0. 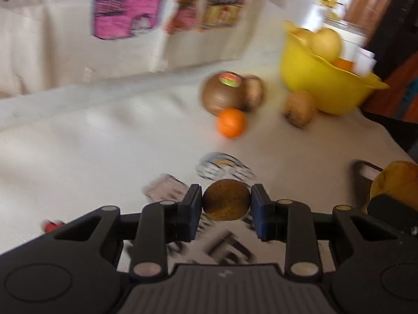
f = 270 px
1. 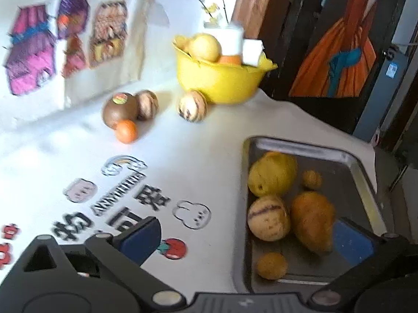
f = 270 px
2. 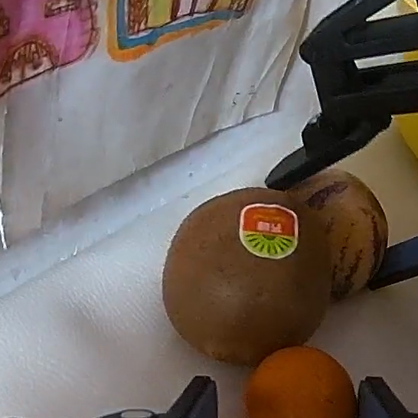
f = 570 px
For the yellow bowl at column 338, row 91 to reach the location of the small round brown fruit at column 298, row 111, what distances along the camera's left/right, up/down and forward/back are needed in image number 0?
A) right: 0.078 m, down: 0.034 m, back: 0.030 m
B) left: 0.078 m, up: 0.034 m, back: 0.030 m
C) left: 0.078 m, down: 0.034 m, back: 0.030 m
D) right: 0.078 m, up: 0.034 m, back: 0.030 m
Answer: C
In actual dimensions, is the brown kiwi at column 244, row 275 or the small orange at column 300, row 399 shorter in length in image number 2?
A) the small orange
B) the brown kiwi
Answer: A
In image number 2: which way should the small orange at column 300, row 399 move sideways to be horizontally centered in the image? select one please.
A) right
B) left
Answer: B
